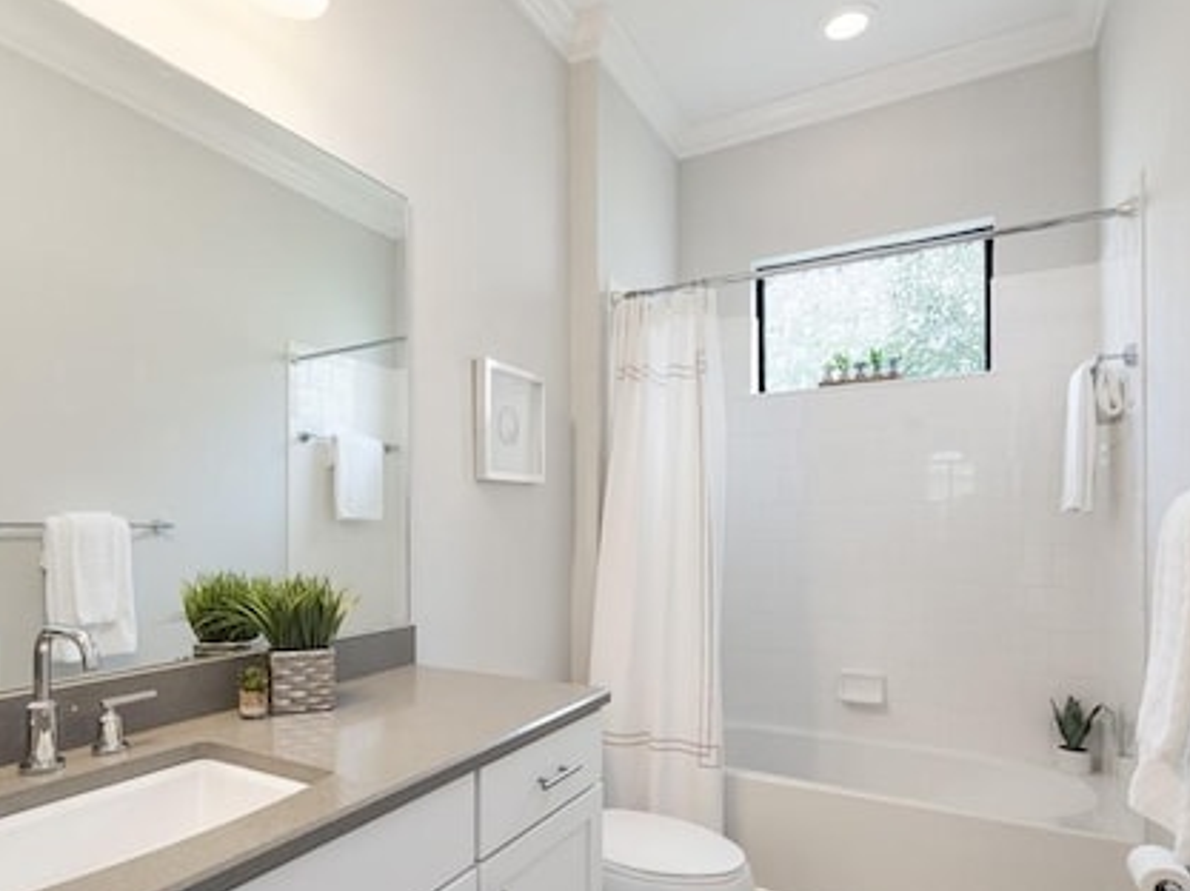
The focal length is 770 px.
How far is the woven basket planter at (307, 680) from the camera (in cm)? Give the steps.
Edge pixels: (269, 680), (338, 680)
Real size ≈ 12.5 cm
Size in pixels = 338 - 269 = 69 px
Depth = focal length · real size / size in pixels = 770 · 12.5 / 69 = 139.5 cm
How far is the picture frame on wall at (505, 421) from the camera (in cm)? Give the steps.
Edge pixels: (506, 363), (508, 483)
Real size ≈ 34.5 cm
Size in pixels = √((508 - 506)² + (483 - 363)²) = 120 px
Depth = focal length · real size / size in pixels = 770 · 34.5 / 120 = 221.4 cm
